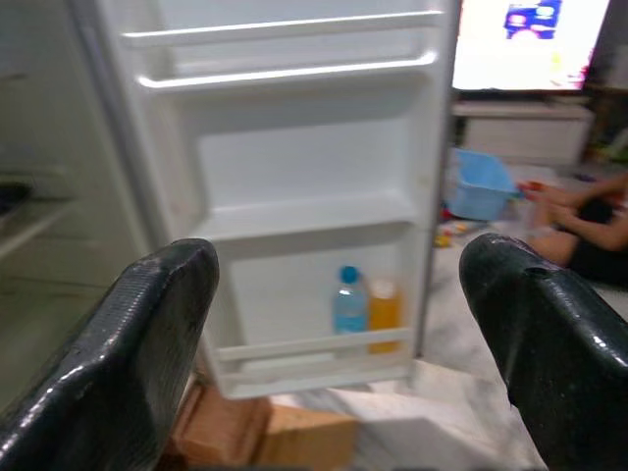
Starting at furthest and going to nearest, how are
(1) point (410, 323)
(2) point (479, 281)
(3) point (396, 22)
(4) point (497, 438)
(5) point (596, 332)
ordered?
(4) point (497, 438) → (1) point (410, 323) → (3) point (396, 22) → (2) point (479, 281) → (5) point (596, 332)

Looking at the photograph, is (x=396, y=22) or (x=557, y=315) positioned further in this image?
(x=396, y=22)

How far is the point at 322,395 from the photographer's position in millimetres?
1025

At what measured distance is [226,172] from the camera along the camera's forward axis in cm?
56.8

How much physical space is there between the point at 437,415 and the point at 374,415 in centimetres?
15.1

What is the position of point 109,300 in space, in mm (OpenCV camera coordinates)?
(-34, 11, 67)

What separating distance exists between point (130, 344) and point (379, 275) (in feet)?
2.03

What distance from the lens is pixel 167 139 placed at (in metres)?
0.54

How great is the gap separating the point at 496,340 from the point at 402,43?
46.5 cm

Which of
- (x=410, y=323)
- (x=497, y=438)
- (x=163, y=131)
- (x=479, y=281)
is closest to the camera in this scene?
(x=479, y=281)

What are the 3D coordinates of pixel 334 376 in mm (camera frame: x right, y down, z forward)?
(36, 265, 752)

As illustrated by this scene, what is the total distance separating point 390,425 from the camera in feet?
3.12

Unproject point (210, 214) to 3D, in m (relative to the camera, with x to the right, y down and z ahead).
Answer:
(-0.158, -0.032, 0.605)

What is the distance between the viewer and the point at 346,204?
1.927 feet

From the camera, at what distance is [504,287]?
0.08 metres

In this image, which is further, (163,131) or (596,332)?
(163,131)

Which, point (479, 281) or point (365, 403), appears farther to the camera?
point (365, 403)

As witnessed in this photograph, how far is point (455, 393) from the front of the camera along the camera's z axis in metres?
1.00

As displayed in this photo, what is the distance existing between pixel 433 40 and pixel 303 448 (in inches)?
34.23

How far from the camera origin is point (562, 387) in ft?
0.22

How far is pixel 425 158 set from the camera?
51.8 centimetres

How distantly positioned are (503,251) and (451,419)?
1.01 m

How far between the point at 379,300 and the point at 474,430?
0.51 meters
